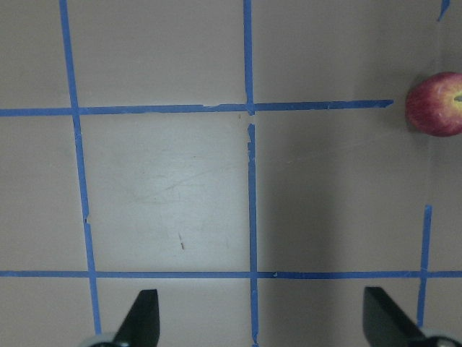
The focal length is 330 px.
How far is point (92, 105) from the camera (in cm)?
45.0
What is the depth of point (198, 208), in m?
0.469
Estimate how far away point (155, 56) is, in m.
0.434
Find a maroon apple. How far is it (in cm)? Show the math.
Location: (434, 101)
Opposite edges: (433, 75), (433, 135)
Apparent size = 135 − 75 = 60 px
Physical size ≈ 7.0 cm
Distance from the camera = focal length × physical size / apparent size = 330 × 7.0 / 60 = 38.5 cm
